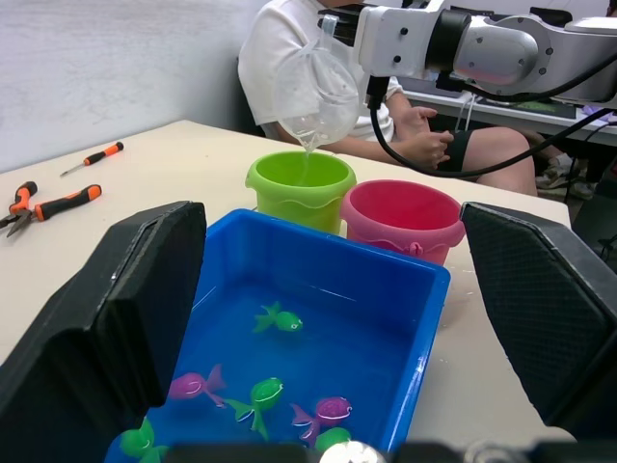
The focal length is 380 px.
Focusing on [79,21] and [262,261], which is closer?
[262,261]

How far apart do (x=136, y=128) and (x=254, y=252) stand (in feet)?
1.842

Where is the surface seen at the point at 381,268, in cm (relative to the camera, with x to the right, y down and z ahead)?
(5.9, 3.0, 28.9)

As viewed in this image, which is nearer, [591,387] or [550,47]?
[591,387]

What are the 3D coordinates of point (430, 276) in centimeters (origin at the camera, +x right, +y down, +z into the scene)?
(9.2, 3.4, 27.3)

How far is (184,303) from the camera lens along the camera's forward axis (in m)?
0.081

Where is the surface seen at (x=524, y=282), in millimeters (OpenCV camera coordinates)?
(43, 10, 71)

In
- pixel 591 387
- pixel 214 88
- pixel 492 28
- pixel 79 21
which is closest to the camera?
pixel 591 387

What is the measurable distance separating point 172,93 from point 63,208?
429mm

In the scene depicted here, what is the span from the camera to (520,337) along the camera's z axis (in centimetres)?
7.3

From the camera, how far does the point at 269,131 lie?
927 mm

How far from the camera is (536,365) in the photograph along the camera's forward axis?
6.9cm

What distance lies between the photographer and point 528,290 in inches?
2.78

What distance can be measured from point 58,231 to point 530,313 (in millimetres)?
493

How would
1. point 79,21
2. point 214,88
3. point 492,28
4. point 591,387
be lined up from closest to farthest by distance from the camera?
point 591,387 < point 492,28 < point 79,21 < point 214,88

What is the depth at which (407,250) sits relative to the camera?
0.998 feet

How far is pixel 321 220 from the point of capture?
0.370 meters

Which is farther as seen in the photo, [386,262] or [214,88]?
[214,88]

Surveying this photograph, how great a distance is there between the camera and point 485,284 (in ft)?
0.288

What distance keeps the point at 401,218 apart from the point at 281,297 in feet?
0.479

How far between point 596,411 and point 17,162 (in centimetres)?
74.5

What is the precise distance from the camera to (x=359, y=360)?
28.1cm
